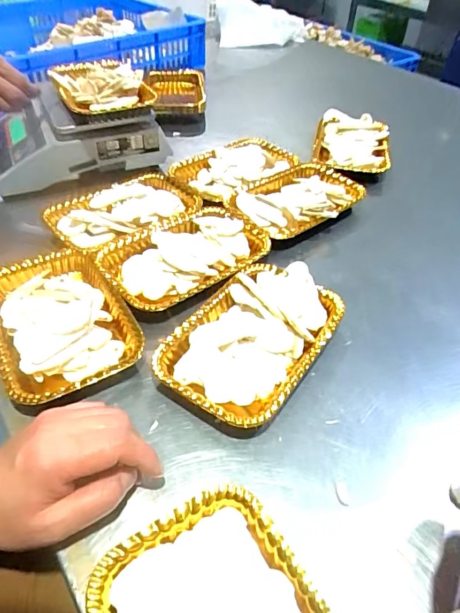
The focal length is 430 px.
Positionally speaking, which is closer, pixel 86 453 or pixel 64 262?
pixel 86 453

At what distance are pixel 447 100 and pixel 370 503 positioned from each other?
3.938 feet

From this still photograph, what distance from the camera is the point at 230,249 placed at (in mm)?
506

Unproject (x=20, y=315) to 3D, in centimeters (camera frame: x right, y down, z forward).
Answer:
(-20.0, 0.8, 40.6)

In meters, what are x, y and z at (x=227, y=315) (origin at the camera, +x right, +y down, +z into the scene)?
(-0.002, 0.009, 0.429)

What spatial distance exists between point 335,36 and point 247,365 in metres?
1.755

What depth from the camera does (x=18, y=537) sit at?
0.875 ft

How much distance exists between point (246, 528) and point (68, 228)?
397 millimetres

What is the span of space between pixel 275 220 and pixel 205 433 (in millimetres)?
300

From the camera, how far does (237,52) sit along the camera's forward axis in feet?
4.158

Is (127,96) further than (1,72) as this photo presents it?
Yes

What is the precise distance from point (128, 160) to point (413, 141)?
0.936m

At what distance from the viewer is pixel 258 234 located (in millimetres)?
521

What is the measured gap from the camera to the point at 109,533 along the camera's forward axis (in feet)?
0.982

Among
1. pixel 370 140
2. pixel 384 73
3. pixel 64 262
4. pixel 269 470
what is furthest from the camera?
pixel 384 73

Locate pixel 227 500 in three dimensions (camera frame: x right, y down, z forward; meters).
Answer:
(-0.002, 0.136, 0.299)

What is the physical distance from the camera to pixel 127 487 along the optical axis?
0.296 meters

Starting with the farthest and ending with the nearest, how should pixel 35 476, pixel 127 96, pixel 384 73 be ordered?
pixel 384 73, pixel 127 96, pixel 35 476

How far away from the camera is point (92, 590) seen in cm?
25.8

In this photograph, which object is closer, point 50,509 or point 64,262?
point 50,509

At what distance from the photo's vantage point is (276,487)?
326 millimetres

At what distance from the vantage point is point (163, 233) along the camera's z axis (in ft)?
1.690

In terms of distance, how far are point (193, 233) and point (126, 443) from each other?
1.011 ft
